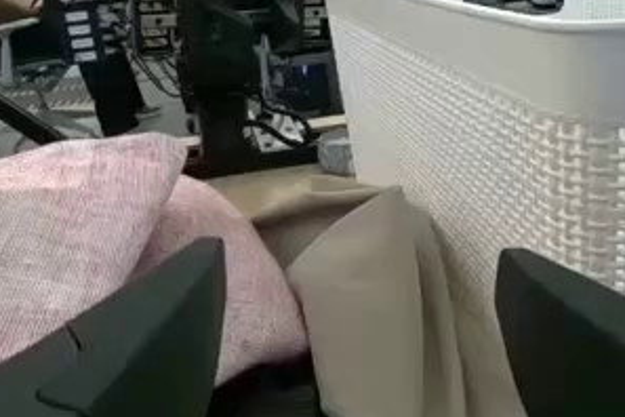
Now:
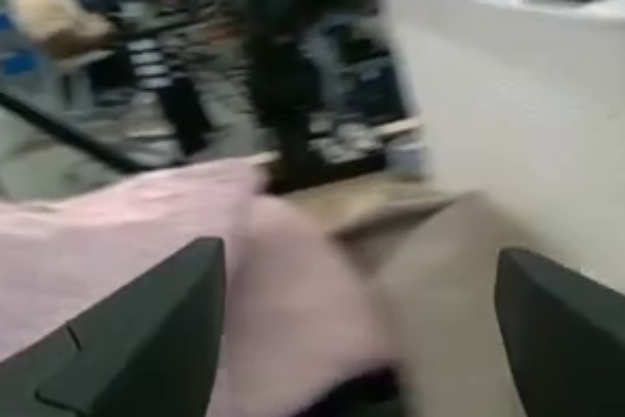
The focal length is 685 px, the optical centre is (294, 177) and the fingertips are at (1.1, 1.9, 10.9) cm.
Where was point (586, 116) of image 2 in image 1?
[509, 120]
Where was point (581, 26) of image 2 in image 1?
[515, 30]
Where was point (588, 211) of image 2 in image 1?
[505, 212]
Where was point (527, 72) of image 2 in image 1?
[459, 72]
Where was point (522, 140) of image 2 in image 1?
[449, 138]
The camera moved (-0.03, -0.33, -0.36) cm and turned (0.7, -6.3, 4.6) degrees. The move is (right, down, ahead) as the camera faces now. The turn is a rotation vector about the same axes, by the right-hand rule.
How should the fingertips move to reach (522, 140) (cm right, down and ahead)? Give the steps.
Match in image 1: (449, 138)
Lens distortion: small
Corrected for the turn = (449, 138) rotated by (-0.7, 6.3, -4.6) degrees = (527, 130)
Disparity in y = 130 - 140 = -10 px
Pixels from centre = 130 - 177 = -47 px
Depth = (focal length × move down - pixels from centre × move ahead) / disparity = (685 × (-0.33) - (-47) × (-0.36)) / (-10) = (-226.05 - 16.92) / (-10) = -242.97 / (-10) = 24.3 cm
Right of the camera = (x - centre x) × depth / focal length = (522 - 294) × 24.3 / 685 = 8.1 cm
Down from the camera = (y - centre y) × depth / focal length = (140 - 177) × 24.3 / 685 = -1.3 cm
Offset = (right, down, depth) - fingertips = (8.1, -1.3, 24.3) - (1.1, 1.9, 10.9) = (7.0, -3.2, 13.4) cm
Between the fingers? no
